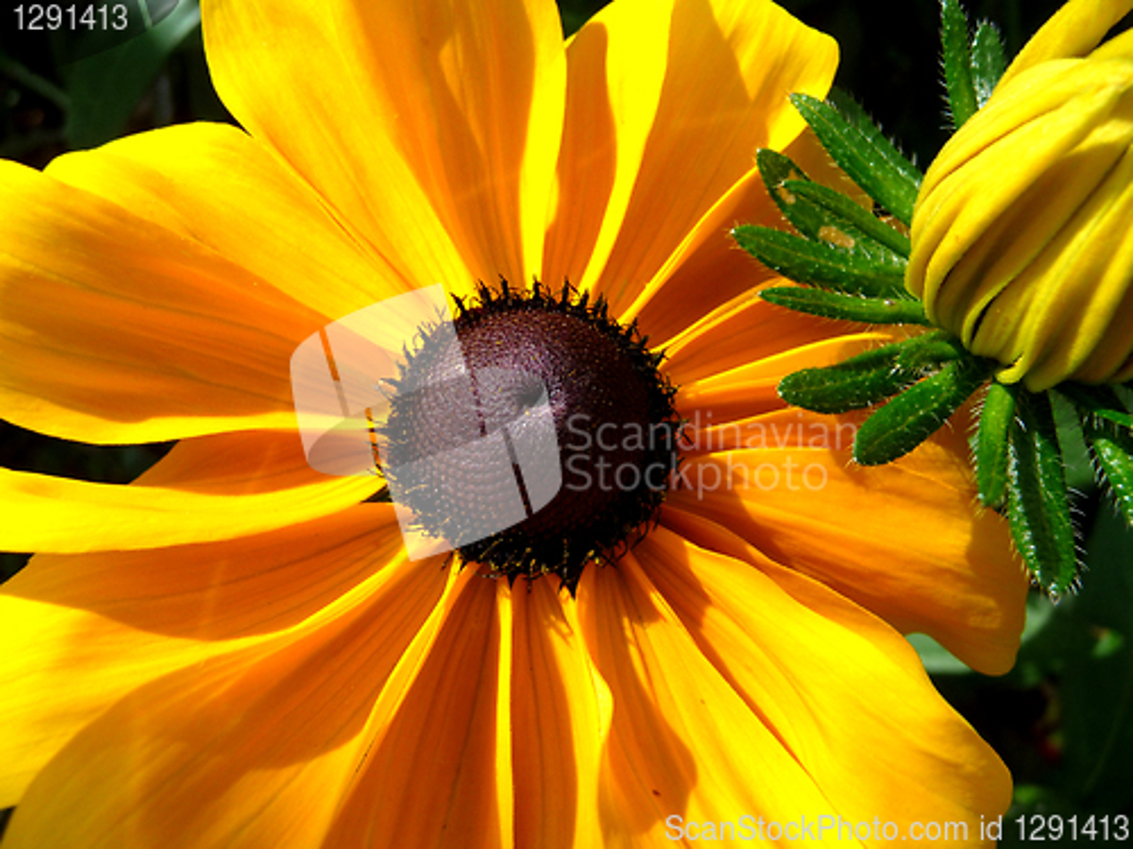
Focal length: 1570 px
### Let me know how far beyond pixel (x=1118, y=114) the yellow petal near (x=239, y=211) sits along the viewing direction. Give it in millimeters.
24

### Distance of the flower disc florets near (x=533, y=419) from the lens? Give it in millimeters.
99

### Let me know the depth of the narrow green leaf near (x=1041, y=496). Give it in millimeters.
93

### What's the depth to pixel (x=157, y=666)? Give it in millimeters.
99

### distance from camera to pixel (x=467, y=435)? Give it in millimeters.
101

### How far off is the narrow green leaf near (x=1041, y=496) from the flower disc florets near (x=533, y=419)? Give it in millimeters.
31

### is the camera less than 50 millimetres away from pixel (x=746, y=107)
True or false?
False

